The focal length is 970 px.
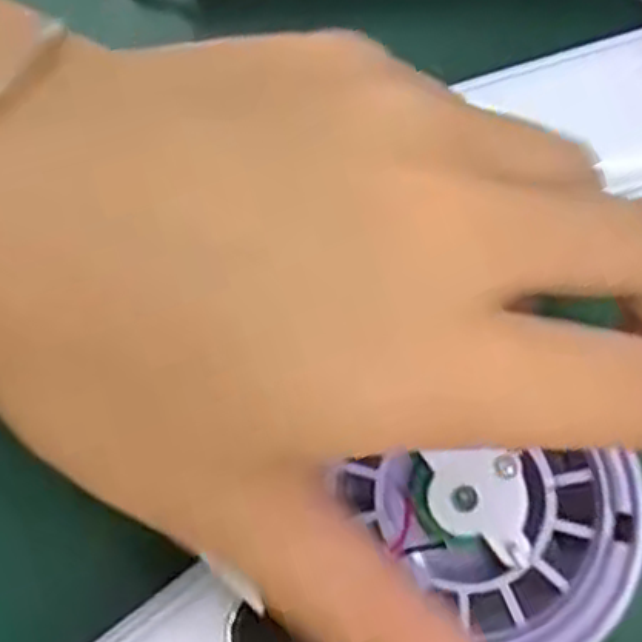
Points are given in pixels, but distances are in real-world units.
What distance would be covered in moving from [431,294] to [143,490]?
56mm

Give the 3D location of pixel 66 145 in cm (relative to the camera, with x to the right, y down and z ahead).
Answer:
(-4.0, -2.8, 15.0)

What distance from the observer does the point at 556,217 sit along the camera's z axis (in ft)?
0.530

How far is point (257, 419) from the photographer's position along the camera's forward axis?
146 mm

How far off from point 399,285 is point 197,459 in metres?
0.040

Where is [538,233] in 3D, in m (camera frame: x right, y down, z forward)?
(0.035, -0.015, 0.159)

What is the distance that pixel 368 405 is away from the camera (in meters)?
0.145

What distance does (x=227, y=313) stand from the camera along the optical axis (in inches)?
5.68

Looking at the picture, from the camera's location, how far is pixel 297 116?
6.02 inches

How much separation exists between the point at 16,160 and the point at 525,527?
0.114 metres

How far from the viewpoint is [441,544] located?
196mm

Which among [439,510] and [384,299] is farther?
[439,510]

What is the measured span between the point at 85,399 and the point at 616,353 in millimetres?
83

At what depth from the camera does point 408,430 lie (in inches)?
5.89

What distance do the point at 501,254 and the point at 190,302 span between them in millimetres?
49

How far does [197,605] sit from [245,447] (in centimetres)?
6.7

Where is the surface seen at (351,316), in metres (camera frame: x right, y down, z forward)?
(0.004, -0.001, 0.144)

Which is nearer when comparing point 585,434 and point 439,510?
point 585,434

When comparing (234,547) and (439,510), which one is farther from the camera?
(439,510)

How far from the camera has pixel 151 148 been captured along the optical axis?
153mm

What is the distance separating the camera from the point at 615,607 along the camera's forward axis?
17.8cm
